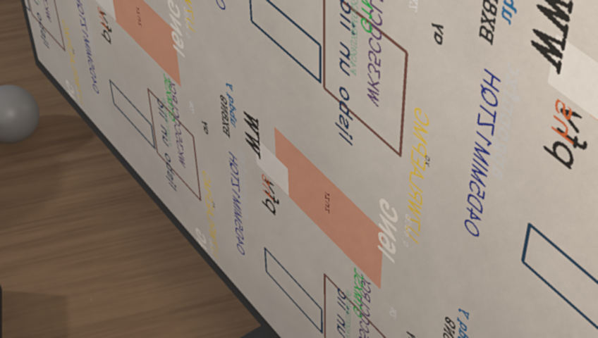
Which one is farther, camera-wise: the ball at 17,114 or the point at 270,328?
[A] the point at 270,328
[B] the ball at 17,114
B
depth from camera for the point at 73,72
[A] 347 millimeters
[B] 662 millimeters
B
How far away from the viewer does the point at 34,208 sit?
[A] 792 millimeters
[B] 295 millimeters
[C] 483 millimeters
A
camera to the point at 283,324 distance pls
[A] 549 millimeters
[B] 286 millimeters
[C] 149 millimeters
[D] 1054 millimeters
A
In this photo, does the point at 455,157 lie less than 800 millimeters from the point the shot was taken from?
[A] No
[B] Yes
B
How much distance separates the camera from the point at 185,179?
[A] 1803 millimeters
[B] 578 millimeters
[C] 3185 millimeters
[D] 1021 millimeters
B
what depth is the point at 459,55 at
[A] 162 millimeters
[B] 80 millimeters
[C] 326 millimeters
C
